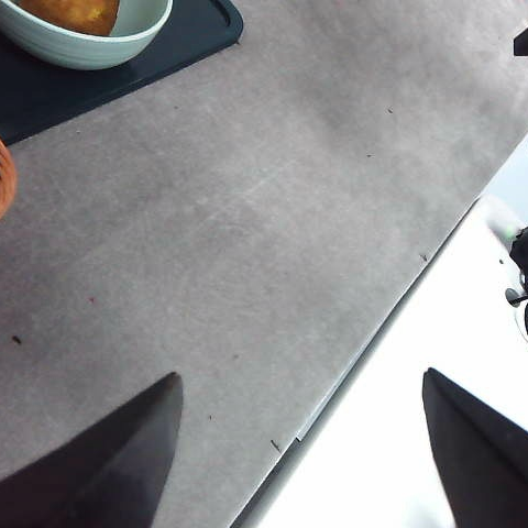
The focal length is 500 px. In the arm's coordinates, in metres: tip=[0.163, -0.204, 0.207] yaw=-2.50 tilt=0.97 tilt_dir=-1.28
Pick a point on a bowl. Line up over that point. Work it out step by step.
Bowl: pixel (59, 46)
Where the gripper would land: (151, 478)
Error right in the image ≈ -0.098 m
Error up in the image ≈ 0.226 m
Image right, in the arm's axes = (cos(yaw), sin(yaw)) = (cos(-2.50), sin(-2.50)) = (-0.801, -0.598)
Image up, in the arm's axes = (-sin(yaw), cos(yaw)) = (0.598, -0.801)
Move = error right * image right + error up * image up = -0.098 * (-0.801, -0.598) + 0.226 * (0.598, -0.801) = (0.214, -0.122) m
Goal = tip + move = (0.163, -0.204) + (0.214, -0.122) = (0.377, -0.326) m
Distance to move = sqrt(0.214^2 + (-0.122)^2) = 0.246 m
Lined up to begin with (within 0.02 m)? 0.246 >= 0.02, so no
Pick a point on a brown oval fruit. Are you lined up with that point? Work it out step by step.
Brown oval fruit: pixel (91, 17)
Where the gripper would land: (151, 478)
Error right in the image ≈ -0.087 m
Error up in the image ≈ 0.254 m
Image right, in the arm's axes = (cos(yaw), sin(yaw)) = (cos(-2.50), sin(-2.50)) = (-0.801, -0.598)
Image up, in the arm's axes = (-sin(yaw), cos(yaw)) = (0.598, -0.801)
Move = error right * image right + error up * image up = -0.087 * (-0.801, -0.598) + 0.254 * (0.598, -0.801) = (0.222, -0.151) m
Goal = tip + move = (0.163, -0.204) + (0.222, -0.151) = (0.385, -0.355) m
Distance to move = sqrt(0.222^2 + (-0.151)^2) = 0.268 m
Lined up (within 0.02 m)? 0.268 >= 0.02, so no
